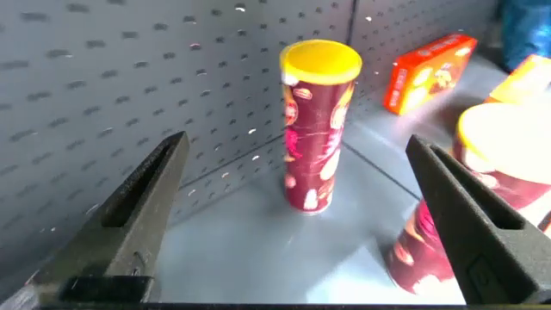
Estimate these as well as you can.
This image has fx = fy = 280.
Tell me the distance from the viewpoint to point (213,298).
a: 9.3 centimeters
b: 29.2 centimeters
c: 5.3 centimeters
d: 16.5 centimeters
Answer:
b
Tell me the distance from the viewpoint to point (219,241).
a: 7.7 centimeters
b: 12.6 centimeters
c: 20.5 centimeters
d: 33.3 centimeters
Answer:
d
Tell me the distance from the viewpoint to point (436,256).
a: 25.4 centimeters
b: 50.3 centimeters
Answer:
a
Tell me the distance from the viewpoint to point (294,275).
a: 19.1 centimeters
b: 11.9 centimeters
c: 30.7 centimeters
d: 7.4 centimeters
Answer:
c
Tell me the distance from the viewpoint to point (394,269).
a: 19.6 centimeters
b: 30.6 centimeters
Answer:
b
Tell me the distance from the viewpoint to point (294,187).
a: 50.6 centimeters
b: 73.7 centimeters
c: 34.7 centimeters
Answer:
c
